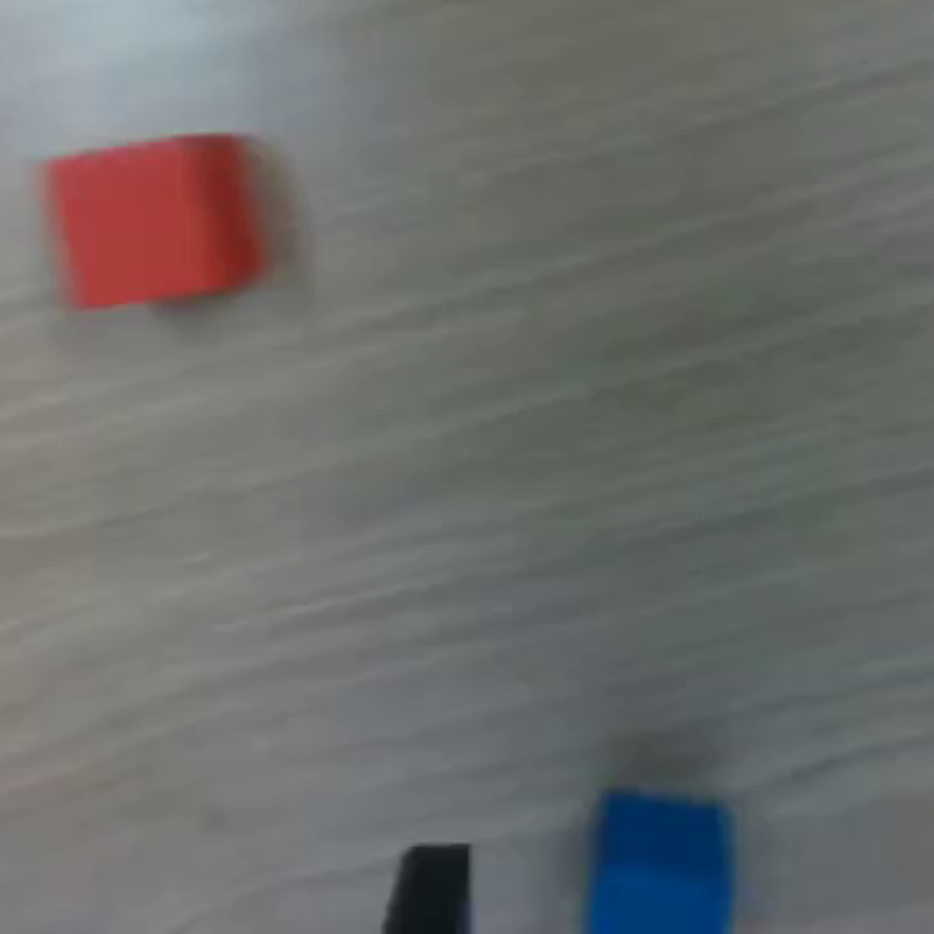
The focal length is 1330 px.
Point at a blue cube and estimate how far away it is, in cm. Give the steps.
Location: (661, 867)
Endpoints: (593, 861), (731, 861)
Size in pixels = 731 − 593 = 138 px
Physical size ≈ 2.6 cm
Depth = focal length × physical size / size in pixels = 1330 × 2.6 / 138 = 25.1 cm
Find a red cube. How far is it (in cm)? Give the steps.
Location: (156, 217)
Endpoints: (59, 237), (251, 205)
Size in pixels = √((251 − 59)² + (237 − 205)²) = 195 px
Physical size ≈ 3.3 cm
Depth = focal length × physical size / size in pixels = 1330 × 3.3 / 195 = 22.5 cm
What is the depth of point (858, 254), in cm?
24.3
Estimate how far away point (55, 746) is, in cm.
26.9
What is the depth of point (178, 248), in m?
0.221
